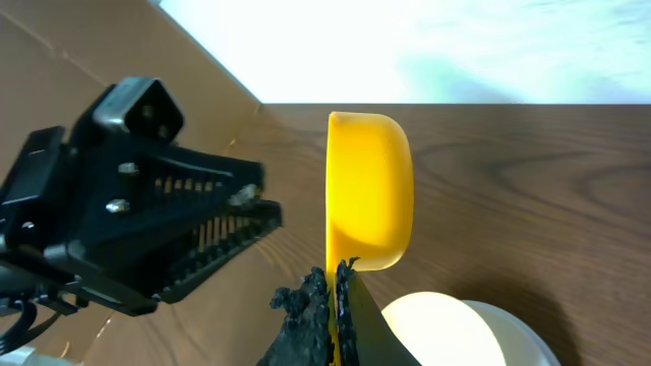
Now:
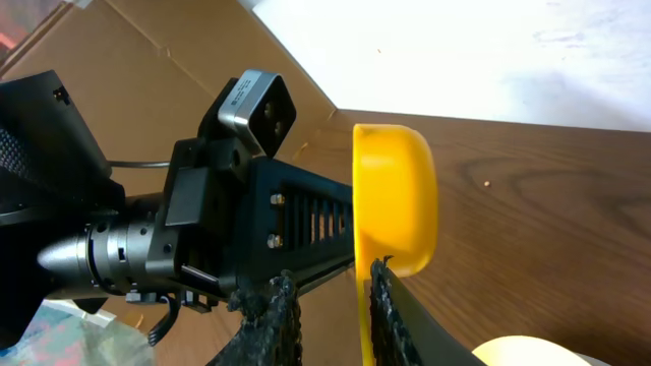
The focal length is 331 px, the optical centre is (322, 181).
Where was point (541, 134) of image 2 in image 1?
[438, 113]
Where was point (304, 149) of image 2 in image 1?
[233, 146]
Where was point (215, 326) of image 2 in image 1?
[148, 336]
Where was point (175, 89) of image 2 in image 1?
[78, 94]
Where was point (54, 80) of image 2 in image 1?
moved
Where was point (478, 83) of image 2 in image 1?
[380, 69]
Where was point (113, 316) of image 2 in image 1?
[31, 350]
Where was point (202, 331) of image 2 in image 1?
[138, 347]
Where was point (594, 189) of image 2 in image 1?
[479, 157]
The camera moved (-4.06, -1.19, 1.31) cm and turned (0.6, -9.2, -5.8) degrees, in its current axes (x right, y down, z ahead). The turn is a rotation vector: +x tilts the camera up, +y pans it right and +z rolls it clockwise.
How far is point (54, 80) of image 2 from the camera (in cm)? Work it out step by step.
In image 1: it moved, so can't triangulate
Estimated depth ~ 15.7 cm
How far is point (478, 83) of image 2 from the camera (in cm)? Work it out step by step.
In image 1: (380, 69)
Lens distortion: small
Corrected for the turn = (380, 69) rotated by (-0.6, 9.2, 5.8) degrees = (448, 77)
Parallax in x = 448 - 478 = -30 px
Pixels from centre = 448 - 322 = 126 px
Depth = (focal length * move right - pixels from centre * move ahead) / parallax = (331 * (-4.06) - 126 * 1.31) / (-30) = (-1343.86 - 165.06) / (-30) = -1508.92 / (-30) = 50.3 cm
